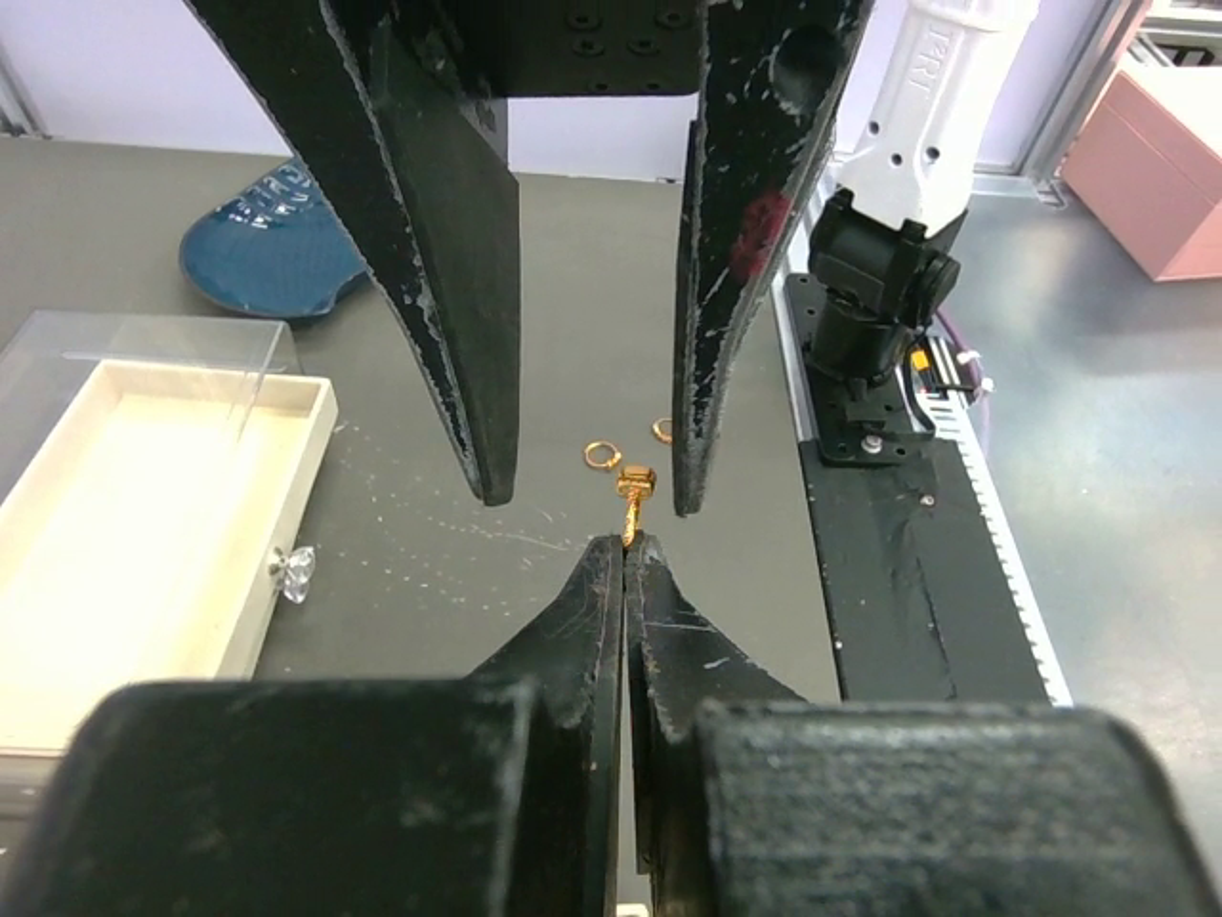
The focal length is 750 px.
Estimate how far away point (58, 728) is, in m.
0.326
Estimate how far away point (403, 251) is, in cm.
10.4
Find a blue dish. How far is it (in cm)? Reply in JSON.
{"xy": [270, 256], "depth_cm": 57.2}
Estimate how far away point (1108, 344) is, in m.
0.607
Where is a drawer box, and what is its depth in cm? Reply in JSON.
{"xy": [1142, 163], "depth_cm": 66.1}
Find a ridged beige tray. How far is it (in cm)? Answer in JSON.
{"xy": [149, 514], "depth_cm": 40.0}
